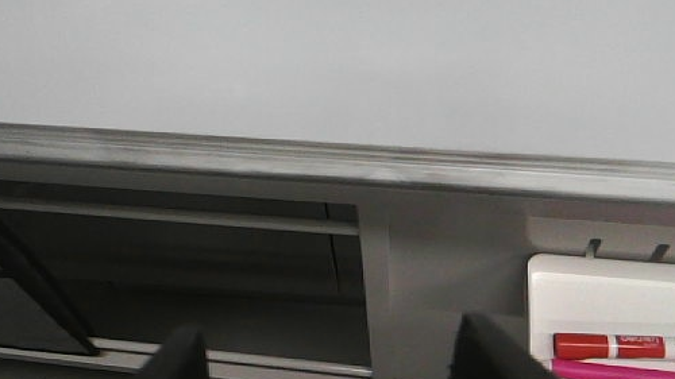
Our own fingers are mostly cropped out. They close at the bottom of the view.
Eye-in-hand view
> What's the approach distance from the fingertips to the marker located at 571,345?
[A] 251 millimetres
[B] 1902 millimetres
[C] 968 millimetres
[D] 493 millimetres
A
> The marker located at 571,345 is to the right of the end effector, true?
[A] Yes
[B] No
A
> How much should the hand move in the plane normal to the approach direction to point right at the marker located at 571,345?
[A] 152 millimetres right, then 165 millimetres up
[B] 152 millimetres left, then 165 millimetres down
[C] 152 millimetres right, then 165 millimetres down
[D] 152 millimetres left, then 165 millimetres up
C
